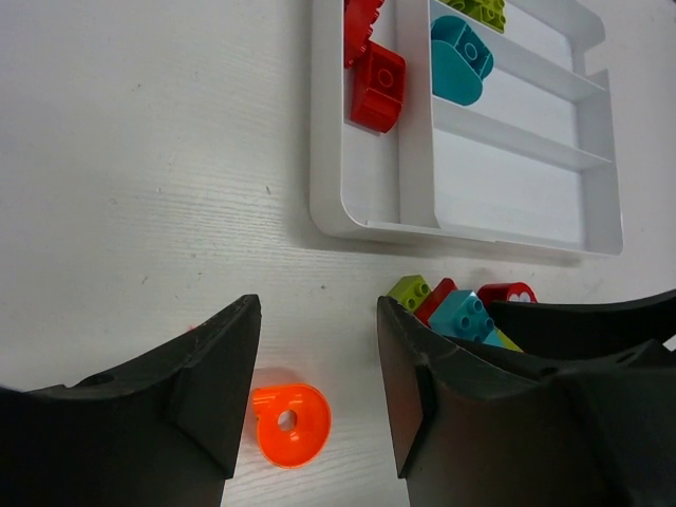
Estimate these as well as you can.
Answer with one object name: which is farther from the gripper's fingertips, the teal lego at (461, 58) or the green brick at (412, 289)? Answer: The teal lego
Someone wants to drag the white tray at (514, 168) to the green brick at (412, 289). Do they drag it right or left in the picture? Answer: Left
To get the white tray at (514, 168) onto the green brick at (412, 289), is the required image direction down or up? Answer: Down
